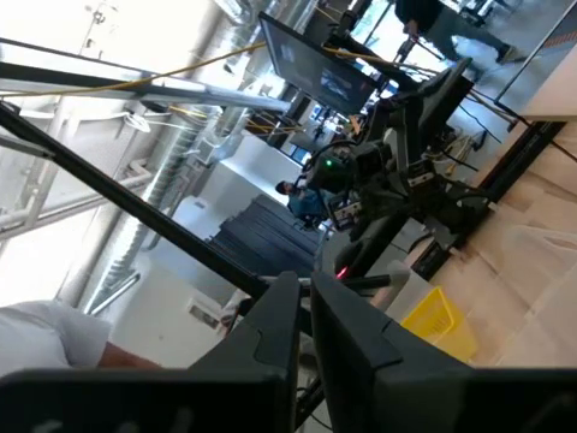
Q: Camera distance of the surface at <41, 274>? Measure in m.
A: 3.59
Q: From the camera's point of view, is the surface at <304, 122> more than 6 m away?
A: nope
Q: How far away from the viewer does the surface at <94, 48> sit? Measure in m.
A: 2.61
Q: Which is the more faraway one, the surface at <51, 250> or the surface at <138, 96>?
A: surface at <51, 250>
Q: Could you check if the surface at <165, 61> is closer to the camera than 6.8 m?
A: yep
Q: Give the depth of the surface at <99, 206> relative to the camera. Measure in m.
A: 3.90
